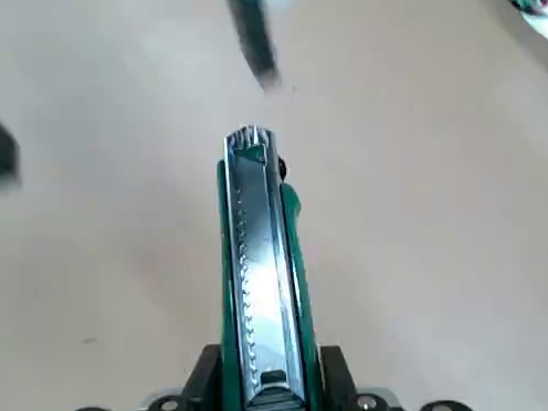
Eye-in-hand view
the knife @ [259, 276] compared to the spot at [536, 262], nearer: the knife @ [259, 276]
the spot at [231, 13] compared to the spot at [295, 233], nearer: the spot at [295, 233]
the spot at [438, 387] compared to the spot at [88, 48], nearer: the spot at [438, 387]
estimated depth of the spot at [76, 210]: 21.6 inches
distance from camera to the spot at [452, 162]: 20.5 inches
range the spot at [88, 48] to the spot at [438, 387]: 24.2 inches
